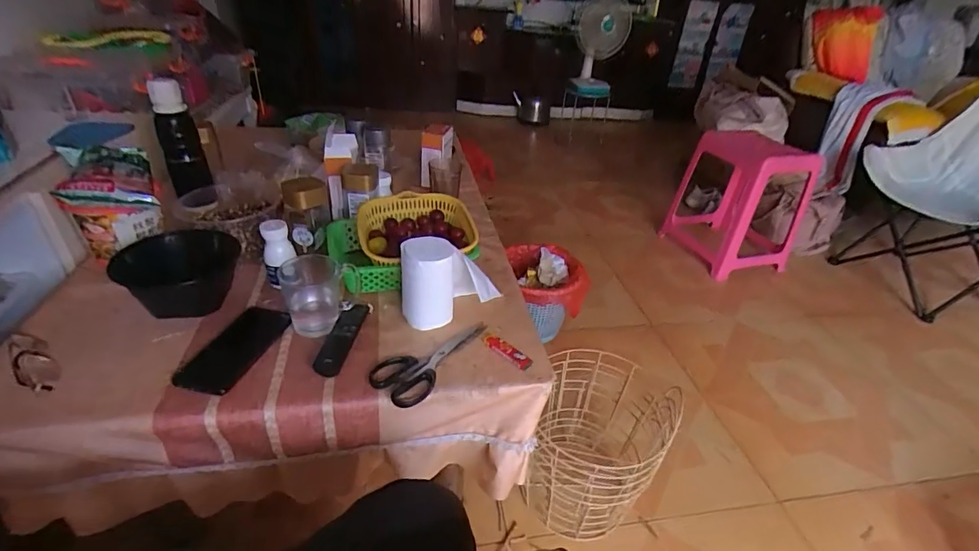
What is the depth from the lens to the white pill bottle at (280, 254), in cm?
75.7
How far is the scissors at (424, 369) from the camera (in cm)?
67.0
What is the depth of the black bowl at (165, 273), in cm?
70.8
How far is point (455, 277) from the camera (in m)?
0.677
